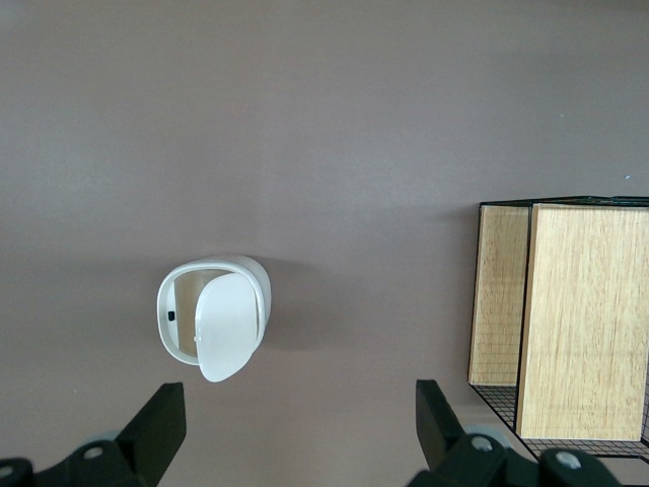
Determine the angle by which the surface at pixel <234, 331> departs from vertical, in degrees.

83 deg

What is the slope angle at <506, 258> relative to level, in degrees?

2 deg

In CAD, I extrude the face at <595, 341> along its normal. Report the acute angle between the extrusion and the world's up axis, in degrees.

0 deg

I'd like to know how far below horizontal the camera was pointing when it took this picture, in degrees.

86 deg

